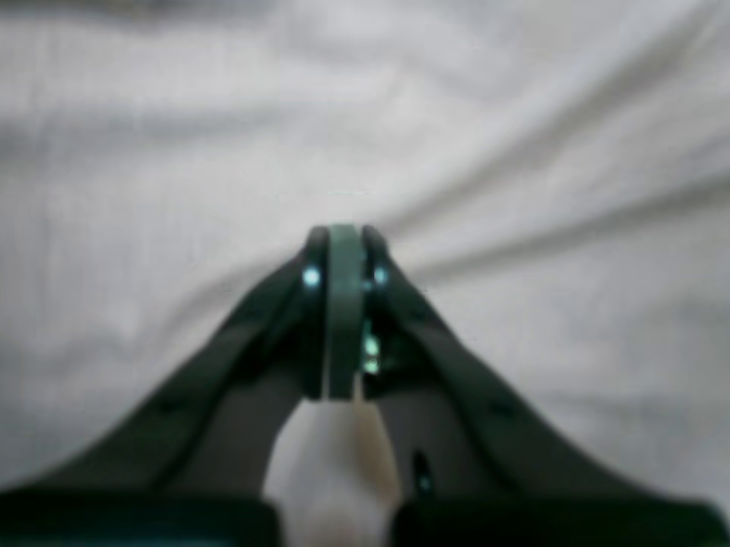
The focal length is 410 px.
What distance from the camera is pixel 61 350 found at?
0.202 meters

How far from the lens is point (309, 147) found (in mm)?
216

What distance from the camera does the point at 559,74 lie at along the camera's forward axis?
0.745ft

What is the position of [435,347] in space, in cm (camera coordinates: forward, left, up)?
(7.7, -1.3, -1.4)

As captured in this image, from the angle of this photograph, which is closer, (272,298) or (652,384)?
(272,298)

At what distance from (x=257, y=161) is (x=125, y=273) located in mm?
90

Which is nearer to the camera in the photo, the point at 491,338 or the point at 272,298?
the point at 272,298

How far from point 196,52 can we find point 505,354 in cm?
22.9

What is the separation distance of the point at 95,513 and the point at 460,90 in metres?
0.234

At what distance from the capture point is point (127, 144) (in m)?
0.211

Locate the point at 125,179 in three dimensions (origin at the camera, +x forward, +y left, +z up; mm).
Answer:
(210, 126, 50)

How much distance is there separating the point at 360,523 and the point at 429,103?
8.74 inches

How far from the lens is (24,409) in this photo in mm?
200

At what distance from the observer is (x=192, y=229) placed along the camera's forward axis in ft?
0.689

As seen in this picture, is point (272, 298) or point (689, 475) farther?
point (689, 475)

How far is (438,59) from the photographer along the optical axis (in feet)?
0.732

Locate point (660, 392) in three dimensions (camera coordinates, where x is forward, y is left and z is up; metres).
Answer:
(0.222, -0.152, -0.062)

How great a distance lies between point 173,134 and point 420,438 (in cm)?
20.4

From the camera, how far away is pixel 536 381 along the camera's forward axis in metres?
0.219

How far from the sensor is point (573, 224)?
0.223 metres

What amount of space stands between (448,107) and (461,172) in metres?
0.035
